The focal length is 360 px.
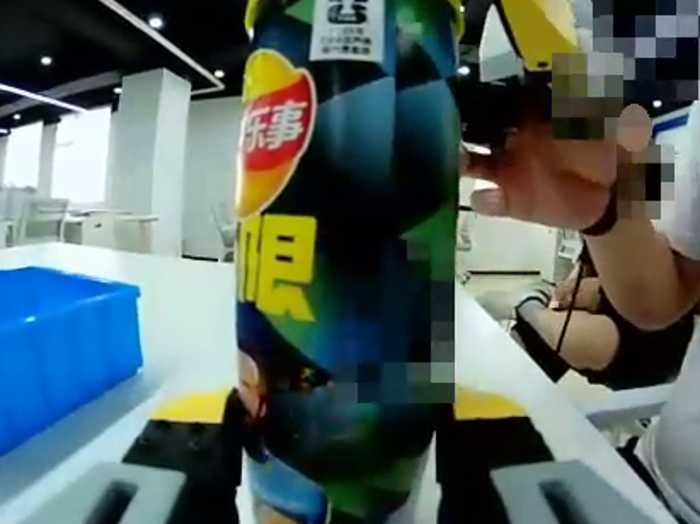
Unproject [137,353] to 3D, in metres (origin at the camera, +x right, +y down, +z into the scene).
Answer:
(-0.172, 0.080, 0.251)

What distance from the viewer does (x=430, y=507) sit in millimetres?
145

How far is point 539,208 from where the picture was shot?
0.669ft

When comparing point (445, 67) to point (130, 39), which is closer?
point (445, 67)

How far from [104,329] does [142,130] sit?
14.295 ft

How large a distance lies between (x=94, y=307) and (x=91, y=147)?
5.795 meters

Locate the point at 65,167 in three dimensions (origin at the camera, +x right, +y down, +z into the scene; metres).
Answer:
(-4.574, -1.359, 4.287)

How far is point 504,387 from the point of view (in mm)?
269

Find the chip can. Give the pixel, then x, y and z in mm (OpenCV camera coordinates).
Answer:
[344,262], at (-1, 0, 78)

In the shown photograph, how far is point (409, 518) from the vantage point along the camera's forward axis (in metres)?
0.102

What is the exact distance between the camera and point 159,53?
11.000ft

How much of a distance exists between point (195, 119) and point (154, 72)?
1155mm

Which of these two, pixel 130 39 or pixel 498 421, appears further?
pixel 130 39

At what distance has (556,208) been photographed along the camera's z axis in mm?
198

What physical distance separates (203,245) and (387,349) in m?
5.084

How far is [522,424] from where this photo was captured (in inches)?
3.22

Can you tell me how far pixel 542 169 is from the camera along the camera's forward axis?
0.614ft
